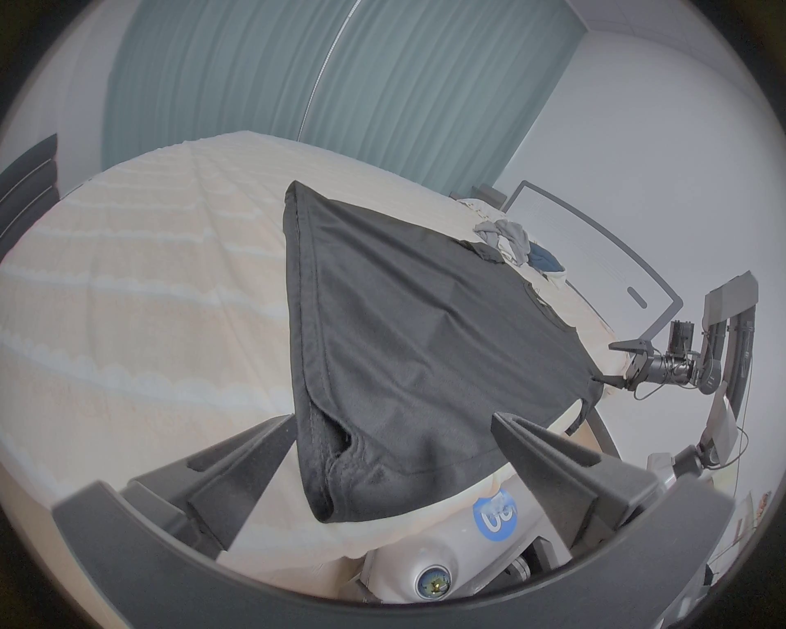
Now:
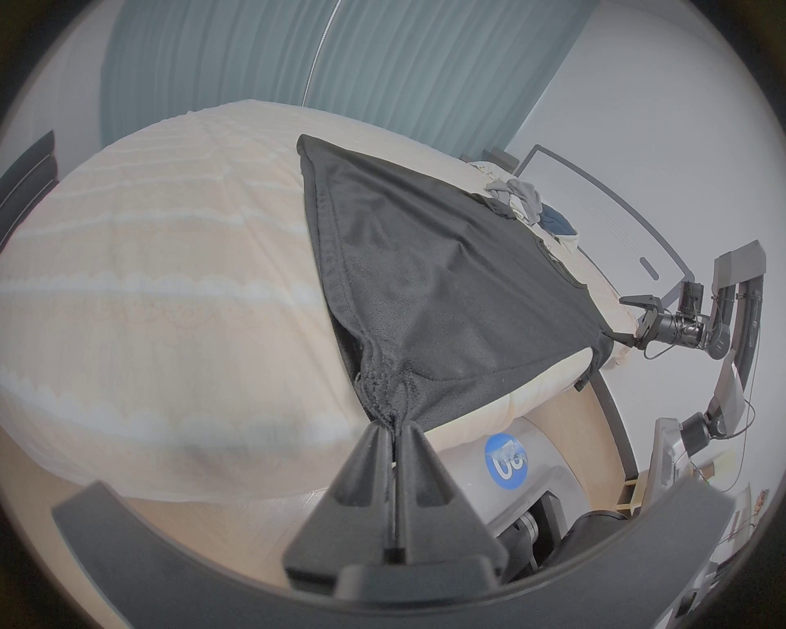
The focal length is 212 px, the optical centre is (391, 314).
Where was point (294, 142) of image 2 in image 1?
[283, 190]
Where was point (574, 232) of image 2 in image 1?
[561, 269]
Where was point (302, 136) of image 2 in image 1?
[294, 183]
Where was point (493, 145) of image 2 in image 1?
[481, 181]
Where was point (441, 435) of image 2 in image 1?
[418, 522]
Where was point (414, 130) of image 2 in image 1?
[406, 168]
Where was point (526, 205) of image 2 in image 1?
[514, 246]
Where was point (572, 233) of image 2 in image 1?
[560, 269]
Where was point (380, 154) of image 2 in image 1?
[370, 201]
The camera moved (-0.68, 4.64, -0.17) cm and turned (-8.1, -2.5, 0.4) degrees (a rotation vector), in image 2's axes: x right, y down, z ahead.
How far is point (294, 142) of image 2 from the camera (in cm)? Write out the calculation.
Same point in image 1: (283, 190)
Lens distortion: too large to triangulate
Depth by eye: about 29.5 cm
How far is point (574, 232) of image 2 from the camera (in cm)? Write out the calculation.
Same point in image 1: (561, 269)
Lens distortion: too large to triangulate
Depth by eye: about 74.6 cm
